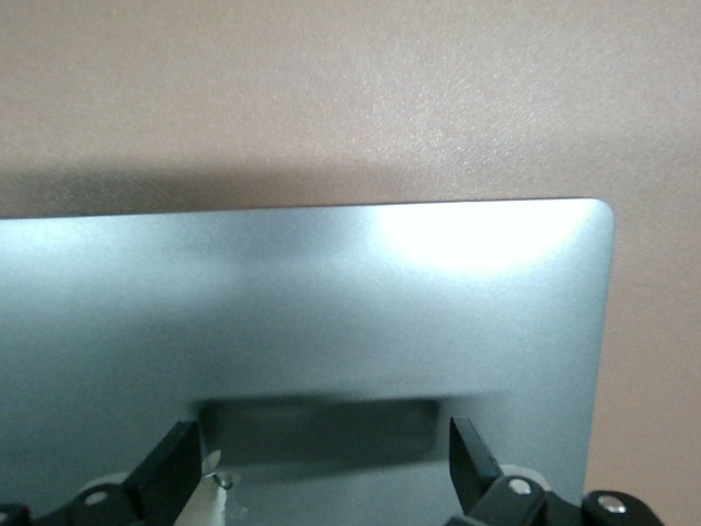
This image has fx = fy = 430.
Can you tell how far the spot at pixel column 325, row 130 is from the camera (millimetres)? 141 mm from the camera.
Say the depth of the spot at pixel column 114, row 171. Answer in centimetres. That's 13.8 cm.
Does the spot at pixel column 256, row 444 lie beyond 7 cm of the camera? yes
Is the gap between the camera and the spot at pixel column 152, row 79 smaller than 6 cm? no
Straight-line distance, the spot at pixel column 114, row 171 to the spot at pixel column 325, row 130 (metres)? roughly 0.071 m
